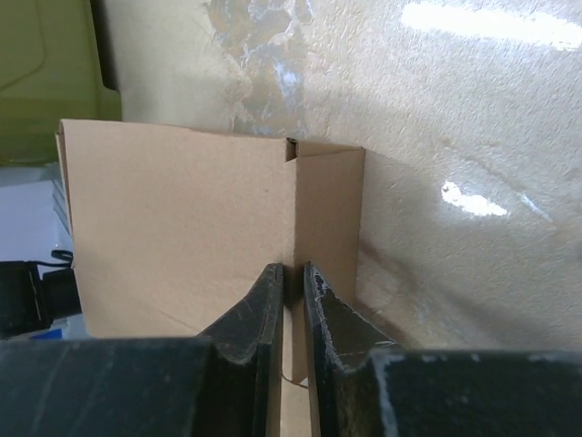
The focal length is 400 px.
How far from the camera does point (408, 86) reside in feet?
0.494

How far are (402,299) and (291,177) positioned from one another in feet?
0.247

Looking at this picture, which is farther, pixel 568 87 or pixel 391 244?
pixel 391 244

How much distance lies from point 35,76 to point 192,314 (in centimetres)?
28.4

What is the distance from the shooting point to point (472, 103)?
0.133 meters

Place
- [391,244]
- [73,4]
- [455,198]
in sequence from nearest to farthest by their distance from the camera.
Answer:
[455,198]
[391,244]
[73,4]

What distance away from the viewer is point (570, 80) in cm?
11.0

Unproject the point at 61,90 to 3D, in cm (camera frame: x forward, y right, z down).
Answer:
(35.6, -20.5, -11.4)

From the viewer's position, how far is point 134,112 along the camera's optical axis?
0.375 meters

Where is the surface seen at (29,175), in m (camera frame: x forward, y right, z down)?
(0.452, -0.295, -0.049)

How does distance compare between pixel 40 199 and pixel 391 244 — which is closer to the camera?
pixel 391 244

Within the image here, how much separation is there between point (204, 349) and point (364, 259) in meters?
0.148

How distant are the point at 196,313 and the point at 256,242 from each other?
0.059 m

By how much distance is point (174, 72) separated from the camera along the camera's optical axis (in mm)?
299

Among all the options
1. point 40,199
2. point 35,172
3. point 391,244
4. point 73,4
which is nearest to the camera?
point 391,244

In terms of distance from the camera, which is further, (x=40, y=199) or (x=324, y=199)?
(x=40, y=199)

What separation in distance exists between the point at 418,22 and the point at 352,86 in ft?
0.122

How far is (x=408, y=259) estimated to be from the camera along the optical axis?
0.533 feet

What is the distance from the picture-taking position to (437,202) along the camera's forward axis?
5.84 inches

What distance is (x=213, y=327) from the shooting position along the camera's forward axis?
85 millimetres

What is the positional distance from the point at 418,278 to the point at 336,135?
7.4 cm

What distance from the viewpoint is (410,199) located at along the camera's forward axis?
0.517 feet

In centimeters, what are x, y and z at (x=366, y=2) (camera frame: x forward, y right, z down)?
(15.9, 3.1, -8.7)
